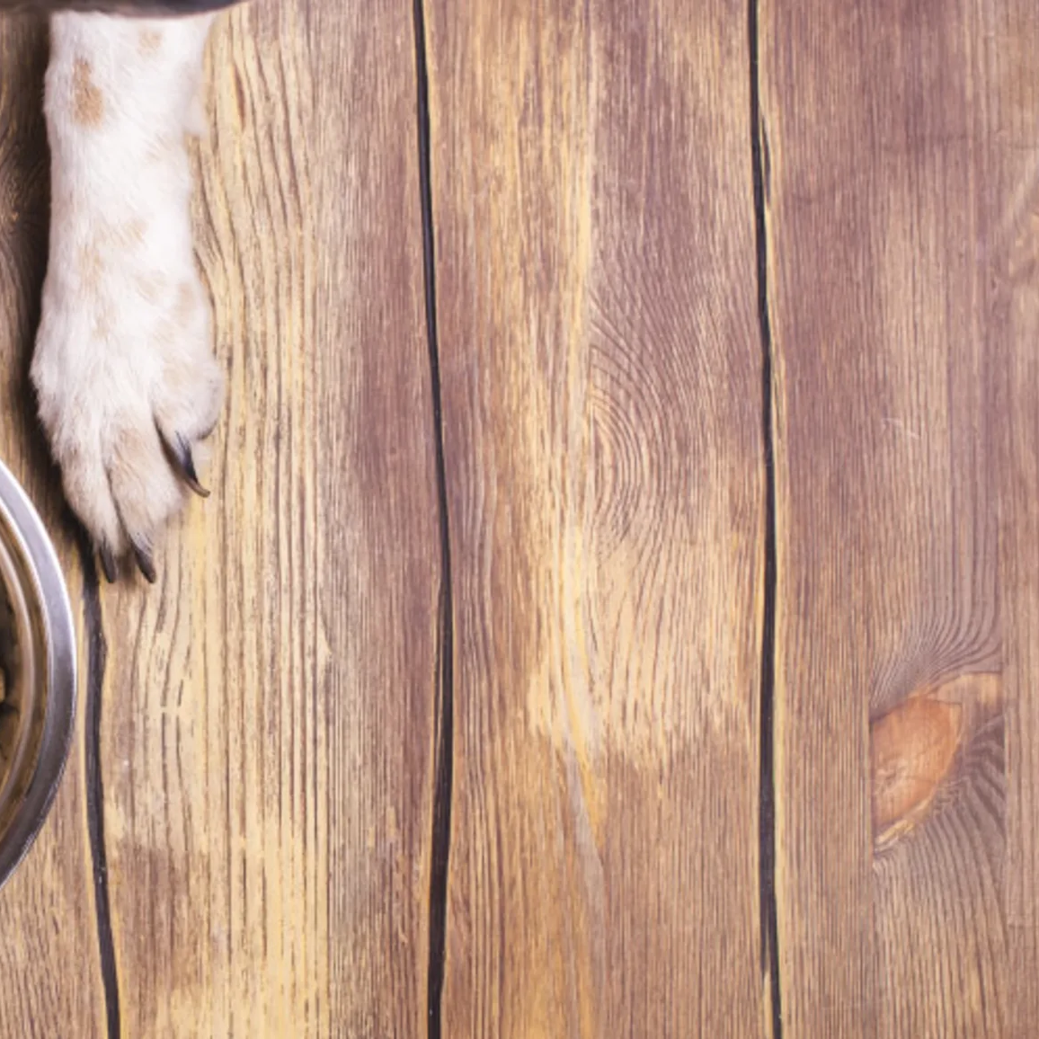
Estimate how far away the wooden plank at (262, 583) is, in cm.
98.4
